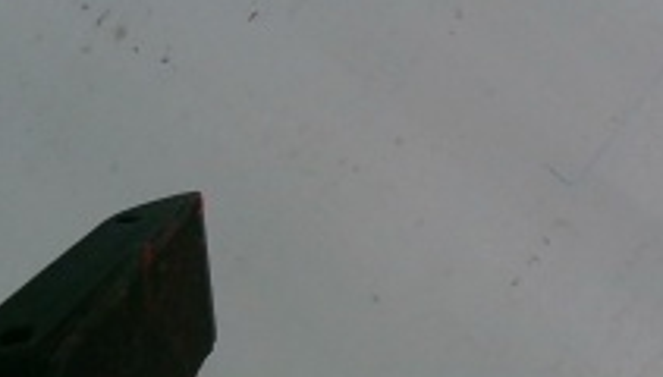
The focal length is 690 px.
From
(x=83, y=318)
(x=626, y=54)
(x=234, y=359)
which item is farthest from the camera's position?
(x=234, y=359)

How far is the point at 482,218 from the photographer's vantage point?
27.6 cm

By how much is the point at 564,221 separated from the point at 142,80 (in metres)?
0.187

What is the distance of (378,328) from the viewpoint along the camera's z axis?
0.926 ft

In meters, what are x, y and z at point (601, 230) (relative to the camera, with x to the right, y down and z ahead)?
(0.110, 0.017, 0.266)

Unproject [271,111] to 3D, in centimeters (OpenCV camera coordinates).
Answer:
(-2.4, -3.2, 29.3)

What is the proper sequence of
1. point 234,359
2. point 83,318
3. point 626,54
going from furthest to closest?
point 234,359 > point 626,54 > point 83,318

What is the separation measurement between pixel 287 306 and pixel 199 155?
7.3 centimetres

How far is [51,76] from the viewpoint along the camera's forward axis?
0.312 metres

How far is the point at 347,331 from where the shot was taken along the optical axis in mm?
285

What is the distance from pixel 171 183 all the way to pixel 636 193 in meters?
0.193

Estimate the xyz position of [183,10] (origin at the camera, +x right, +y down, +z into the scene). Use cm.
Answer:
(-6.1, -7.5, 30.2)

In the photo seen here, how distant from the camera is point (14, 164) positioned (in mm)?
314

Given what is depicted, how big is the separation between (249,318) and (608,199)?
0.156 metres

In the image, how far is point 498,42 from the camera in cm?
27.6

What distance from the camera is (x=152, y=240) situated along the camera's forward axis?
0.276ft

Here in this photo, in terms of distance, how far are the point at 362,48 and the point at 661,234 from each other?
14.5cm

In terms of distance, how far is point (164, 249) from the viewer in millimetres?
86

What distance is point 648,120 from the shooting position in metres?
0.264

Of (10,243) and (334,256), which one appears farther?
(10,243)

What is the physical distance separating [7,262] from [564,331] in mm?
236

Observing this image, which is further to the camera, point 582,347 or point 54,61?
point 54,61

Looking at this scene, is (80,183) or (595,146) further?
(80,183)
